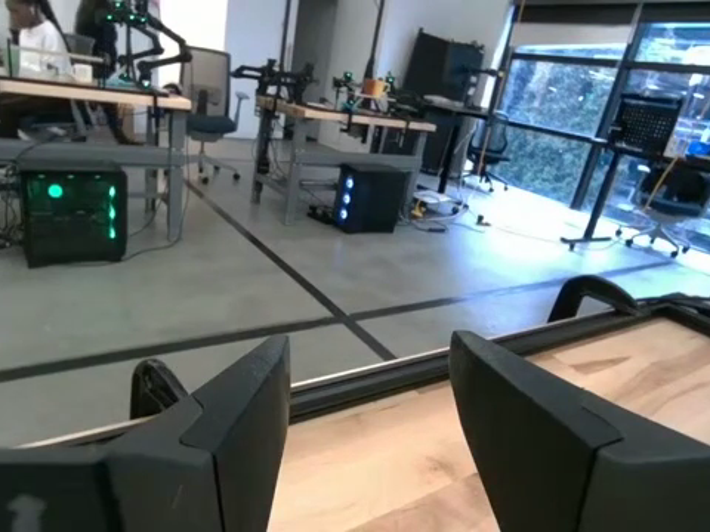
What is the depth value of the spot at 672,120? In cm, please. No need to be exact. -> 325 cm
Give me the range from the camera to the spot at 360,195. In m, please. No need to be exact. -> 3.10 m
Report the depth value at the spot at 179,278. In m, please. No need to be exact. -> 2.24 m
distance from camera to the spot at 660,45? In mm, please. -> 4119 mm
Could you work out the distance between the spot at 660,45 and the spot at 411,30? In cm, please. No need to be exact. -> 205 cm
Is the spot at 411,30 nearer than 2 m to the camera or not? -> nope
